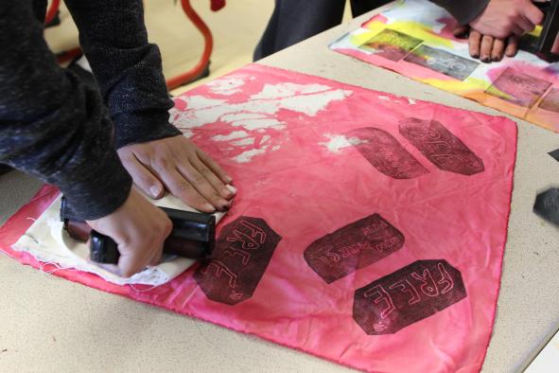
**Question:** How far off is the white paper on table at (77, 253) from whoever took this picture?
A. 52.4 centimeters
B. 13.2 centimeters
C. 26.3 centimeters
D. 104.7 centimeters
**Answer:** D

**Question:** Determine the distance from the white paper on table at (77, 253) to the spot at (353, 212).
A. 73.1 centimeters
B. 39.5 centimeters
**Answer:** B

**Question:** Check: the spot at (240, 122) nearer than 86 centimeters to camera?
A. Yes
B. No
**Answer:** B

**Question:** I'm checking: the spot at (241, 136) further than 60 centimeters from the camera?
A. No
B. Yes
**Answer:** B

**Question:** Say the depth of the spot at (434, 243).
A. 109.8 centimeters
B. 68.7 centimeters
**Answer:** A

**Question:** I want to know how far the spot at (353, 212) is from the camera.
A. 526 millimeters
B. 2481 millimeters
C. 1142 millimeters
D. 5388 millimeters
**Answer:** C

